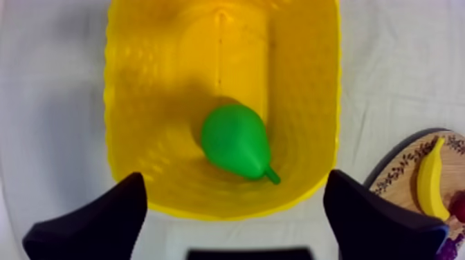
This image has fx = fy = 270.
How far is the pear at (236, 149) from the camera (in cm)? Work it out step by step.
Physical span ≈ 7.5 cm
Edges: (224, 105), (245, 178)
Apparent span = sqrt((245 - 224)^2 + (178 - 105)^2) = 76 px
Depth = focal length * physical span / apparent span = 270 * 7.5 / 76 = 26.6 cm
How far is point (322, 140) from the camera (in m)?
0.228
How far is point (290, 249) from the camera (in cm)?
34.8
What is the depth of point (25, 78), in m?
0.283
